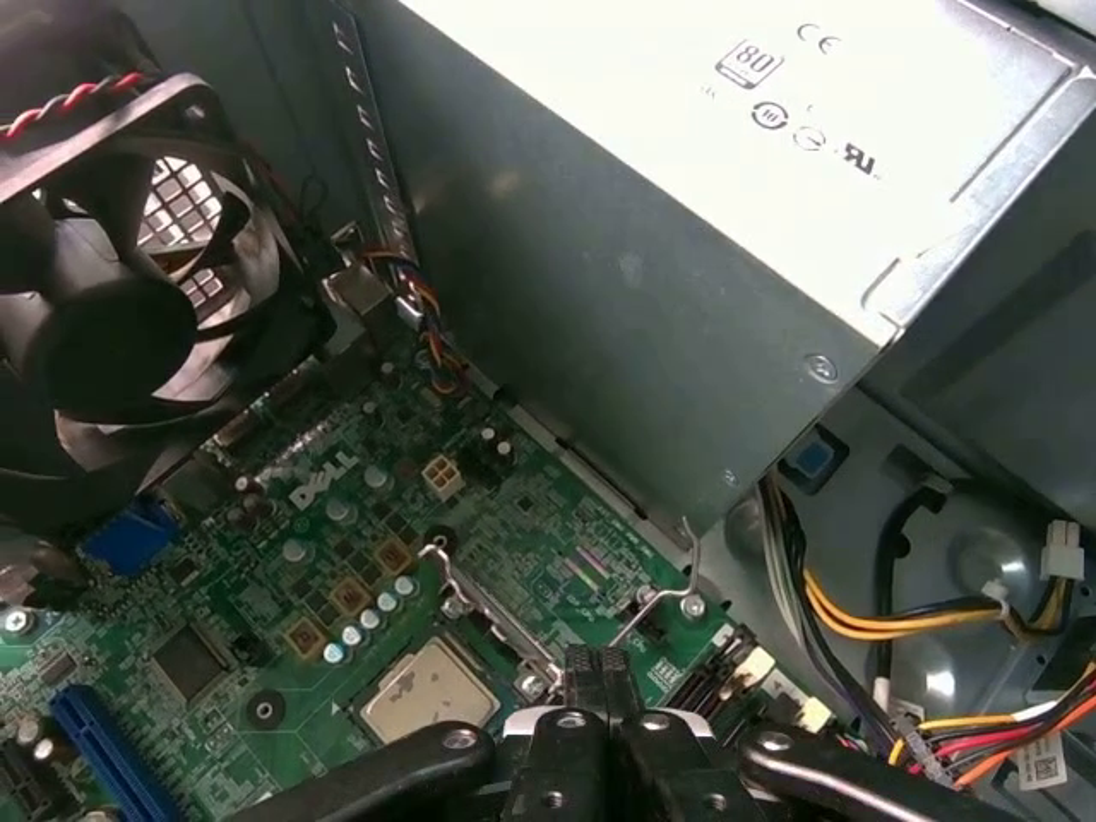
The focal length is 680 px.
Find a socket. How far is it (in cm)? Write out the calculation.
Position in the image: (430, 689)
Endpoints: (376, 736), (477, 668)
Apparent size = √((477 - 376)² + (736 - 668)²) = 122 px
True size ≈ 3.6 cm
Distance from the camera = focal length · true size / apparent size = 680 · 3.6 / 122 = 20.1 cm
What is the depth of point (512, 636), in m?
0.221
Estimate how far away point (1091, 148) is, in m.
0.151
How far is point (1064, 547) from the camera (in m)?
0.230
